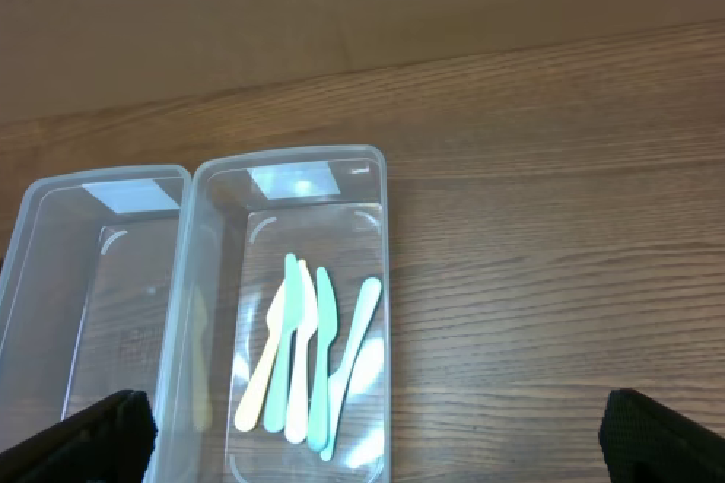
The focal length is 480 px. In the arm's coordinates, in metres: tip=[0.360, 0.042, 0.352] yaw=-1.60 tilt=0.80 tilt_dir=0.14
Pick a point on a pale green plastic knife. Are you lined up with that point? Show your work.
Pale green plastic knife: pixel (327, 315)
Spot straight below the gripper: (435, 411)
Gap right in the image ≈ -0.104 m
Gap up in the image ≈ 0.089 m
Image right, in the arm's axes = (cos(yaw), sin(yaw)) = (cos(-1.60), sin(-1.60)) = (-0.029, -1.000)
Image up, in the arm's axes = (-sin(yaw), cos(yaw)) = (1.000, -0.029)
Move = gap right × image right + gap up × image up = -0.104 × (-0.029, -1.000) + 0.089 × (1.000, -0.029) = (0.092, 0.101) m
Target = tip + move = (0.360, 0.042) + (0.092, 0.101) = (0.452, 0.143) m
Distance to move = √(0.092² + 0.101²) = 0.137 m
Lined up (within 0.02 m)? 0.137 ≥ 0.02, so no
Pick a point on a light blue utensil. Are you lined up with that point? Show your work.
Light blue utensil: pixel (276, 403)
Spot straight below the gripper: (435, 411)
Gap right in the image ≈ -0.151 m
Gap up in the image ≈ 0.005 m
Image right, in the arm's axes = (cos(yaw), sin(yaw)) = (cos(-1.60), sin(-1.60)) = (-0.029, -1.000)
Image up, in the arm's axes = (-sin(yaw), cos(yaw)) = (1.000, -0.029)
Move = gap right × image right + gap up × image up = -0.151 × (-0.029, -1.000) + 0.005 × (1.000, -0.029) = (0.009, 0.151) m
Target = tip + move = (0.360, 0.042) + (0.009, 0.151) = (0.369, 0.193) m
Distance to move = √(0.009² + 0.151²) = 0.151 m
Lined up (within 0.02 m)? 0.151 ≥ 0.02, so no
